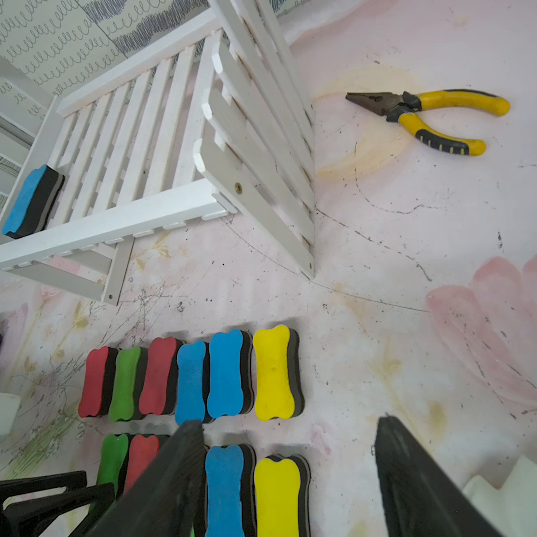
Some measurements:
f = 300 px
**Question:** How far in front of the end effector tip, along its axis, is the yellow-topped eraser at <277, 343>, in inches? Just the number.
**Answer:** 6

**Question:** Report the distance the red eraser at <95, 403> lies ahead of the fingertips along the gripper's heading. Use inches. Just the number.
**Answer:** 7

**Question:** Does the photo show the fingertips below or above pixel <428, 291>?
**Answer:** below

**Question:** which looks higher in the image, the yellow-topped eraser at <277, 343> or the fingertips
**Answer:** the yellow-topped eraser at <277, 343>

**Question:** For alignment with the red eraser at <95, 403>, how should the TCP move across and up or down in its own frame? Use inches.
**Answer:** left: 8, down: 8

